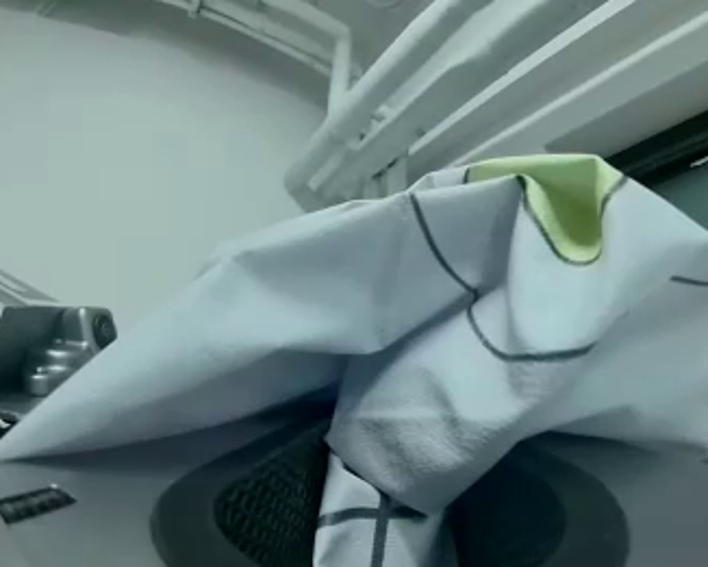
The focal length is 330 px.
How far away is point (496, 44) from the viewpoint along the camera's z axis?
0.737m

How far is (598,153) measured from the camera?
0.918 metres

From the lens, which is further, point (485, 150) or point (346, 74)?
point (346, 74)

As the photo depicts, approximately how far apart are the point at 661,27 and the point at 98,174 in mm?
2060

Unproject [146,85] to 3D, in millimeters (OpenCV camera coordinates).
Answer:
(-1018, -894, 1273)

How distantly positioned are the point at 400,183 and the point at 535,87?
660mm

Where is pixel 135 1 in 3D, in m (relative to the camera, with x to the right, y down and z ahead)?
(-1.267, -1.474, 1.251)

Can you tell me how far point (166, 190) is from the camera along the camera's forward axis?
1284 mm

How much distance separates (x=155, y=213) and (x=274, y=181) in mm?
589

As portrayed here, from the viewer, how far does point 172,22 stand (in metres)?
1.372

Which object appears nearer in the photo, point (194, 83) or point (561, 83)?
point (561, 83)

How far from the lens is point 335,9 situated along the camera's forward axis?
157.1 cm

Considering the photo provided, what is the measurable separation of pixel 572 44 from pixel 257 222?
144.1 cm

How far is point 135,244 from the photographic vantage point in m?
1.186

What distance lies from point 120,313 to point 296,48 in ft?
4.910

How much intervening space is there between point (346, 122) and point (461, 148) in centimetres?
51.6

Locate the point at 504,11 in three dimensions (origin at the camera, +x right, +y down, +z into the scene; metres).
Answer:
(0.426, -0.787, 0.692)

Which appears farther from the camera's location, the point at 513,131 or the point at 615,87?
the point at 513,131

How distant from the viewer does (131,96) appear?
48.34 inches

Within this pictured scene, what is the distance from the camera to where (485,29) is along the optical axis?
765mm

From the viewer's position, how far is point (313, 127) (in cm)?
177.3

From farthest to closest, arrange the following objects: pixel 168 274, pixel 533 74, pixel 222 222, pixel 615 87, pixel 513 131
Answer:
pixel 222 222
pixel 168 274
pixel 513 131
pixel 533 74
pixel 615 87

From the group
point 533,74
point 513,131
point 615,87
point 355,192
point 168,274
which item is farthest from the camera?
point 355,192
